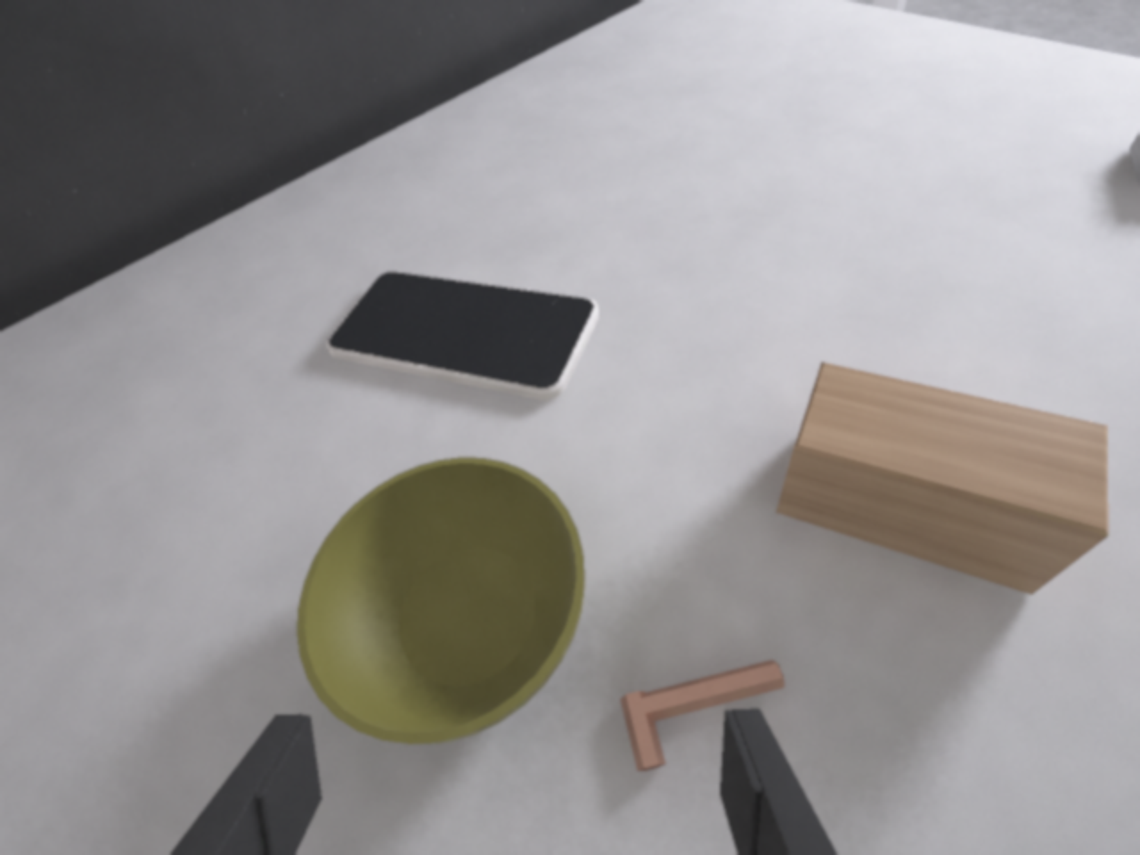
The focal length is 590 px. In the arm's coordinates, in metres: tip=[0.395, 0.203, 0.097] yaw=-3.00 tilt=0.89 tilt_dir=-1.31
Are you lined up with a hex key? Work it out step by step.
Hex key: pixel (690, 700)
Going straight down, the gripper lands at: (590, 804)
Error right in the picture ≈ 0.035 m
Error up in the picture ≈ 0.029 m
Picture right, in the arm's axes = (cos(yaw), sin(yaw)) = (cos(-3.00), sin(-3.00)) = (-0.990, -0.141)
Picture up, in the arm's axes = (-sin(yaw), cos(yaw)) = (0.141, -0.990)
Move = error right · picture right + error up · picture up = 0.035 · (-0.990, -0.141) + 0.029 · (0.141, -0.990) = (-0.031, -0.034) m
Target = tip + move = (0.395, 0.203) + (-0.031, -0.034) = (0.364, 0.169) m
Length of the move = √((-0.031)² + (-0.034)²) = 0.046 m
Lined up (within 0.02 m)? 0.046 ≥ 0.02, so no
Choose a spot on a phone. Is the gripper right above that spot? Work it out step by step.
Phone: pixel (467, 333)
Going straight down, the gripper lands at: (590, 804)
Error right in the picture ≈ -0.062 m
Error up in the picture ≈ 0.220 m
Picture right, in the arm's axes = (cos(yaw), sin(yaw)) = (cos(-3.00), sin(-3.00)) = (-0.990, -0.141)
Picture up, in the arm's axes = (-sin(yaw), cos(yaw)) = (0.141, -0.990)
Move = error right · picture right + error up · picture up = -0.062 · (-0.990, -0.141) + 0.220 · (0.141, -0.990) = (0.092, -0.209) m
Target = tip + move = (0.395, 0.203) + (0.092, -0.209) = (0.487, -0.006) m
Length of the move = √(0.092² + (-0.209)²) = 0.228 m
Lined up (within 0.02 m)? 0.228 ≥ 0.02, so no
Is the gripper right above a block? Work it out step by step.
Block: pixel (948, 476)
Going straight down, the gripper lands at: (590, 804)
Error right in the picture ≈ 0.124 m
Error up in the picture ≈ 0.084 m
Picture right, in the arm's axes = (cos(yaw), sin(yaw)) = (cos(-3.00), sin(-3.00)) = (-0.990, -0.141)
Picture up, in the arm's axes = (-sin(yaw), cos(yaw)) = (0.141, -0.990)
Move = error right · picture right + error up · picture up = 0.124 · (-0.990, -0.141) + 0.084 · (0.141, -0.990) = (-0.111, -0.101) m
Target = tip + move = (0.395, 0.203) + (-0.111, -0.101) = (0.284, 0.102) m
Length of the move = √((-0.111)² + (-0.101)²) = 0.150 m
Lined up (within 0.02 m)? 0.150 ≥ 0.02, so no
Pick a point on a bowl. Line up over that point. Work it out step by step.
Bowl: pixel (442, 601)
Going straight down, the gripper lands at: (590, 804)
Error right in the picture ≈ -0.058 m
Error up in the picture ≈ 0.071 m
Picture right, in the arm's axes = (cos(yaw), sin(yaw)) = (cos(-3.00), sin(-3.00)) = (-0.990, -0.141)
Picture up, in the arm's axes = (-sin(yaw), cos(yaw)) = (0.141, -0.990)
Move = error right · picture right + error up · picture up = -0.058 · (-0.990, -0.141) + 0.071 · (0.141, -0.990) = (0.067, -0.062) m
Target = tip + move = (0.395, 0.203) + (0.067, -0.062) = (0.462, 0.141) m
Length of the move = √(0.067² + (-0.062)²) = 0.091 m
Lined up before the move (within 0.02 m)? 0.091 ≥ 0.02, so no
